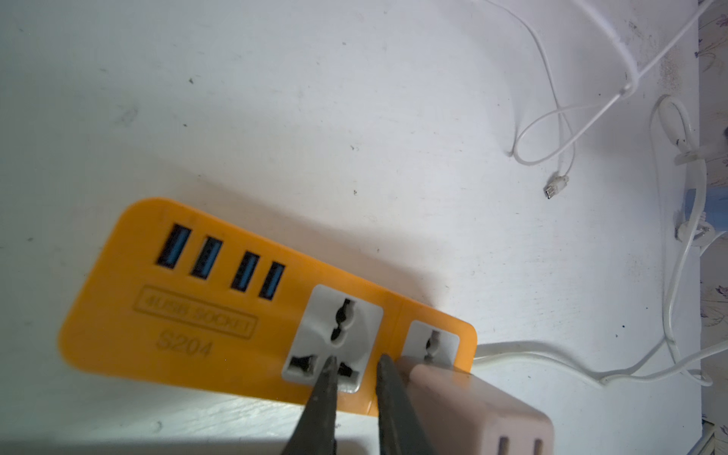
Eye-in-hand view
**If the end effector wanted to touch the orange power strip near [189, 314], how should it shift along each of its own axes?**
2.1 inches to the left, 1.2 inches up, 0.2 inches back

